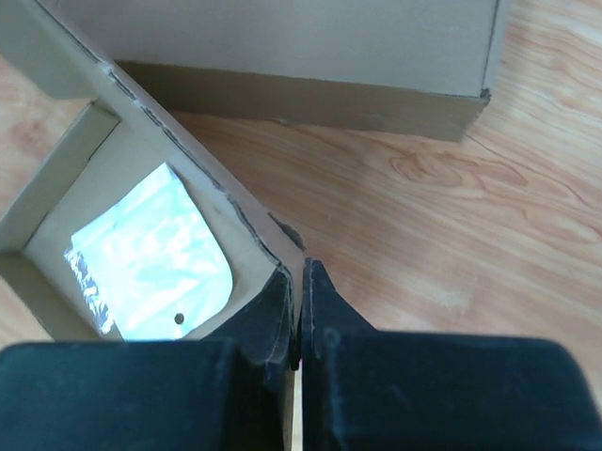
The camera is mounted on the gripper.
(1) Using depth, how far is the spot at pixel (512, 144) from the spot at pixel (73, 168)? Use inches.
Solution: Around 11.8 in, point to point.
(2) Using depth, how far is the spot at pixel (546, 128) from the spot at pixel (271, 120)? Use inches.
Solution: Around 6.8 in, point to point.
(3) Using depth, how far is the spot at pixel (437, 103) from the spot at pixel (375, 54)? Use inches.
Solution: Around 1.6 in, point to point.
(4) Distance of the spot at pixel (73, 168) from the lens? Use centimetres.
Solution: It's 29.4 cm away.
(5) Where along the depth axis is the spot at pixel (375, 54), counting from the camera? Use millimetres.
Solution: Looks like 203 mm.
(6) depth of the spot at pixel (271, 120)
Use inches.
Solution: About 10.8 in from the camera.
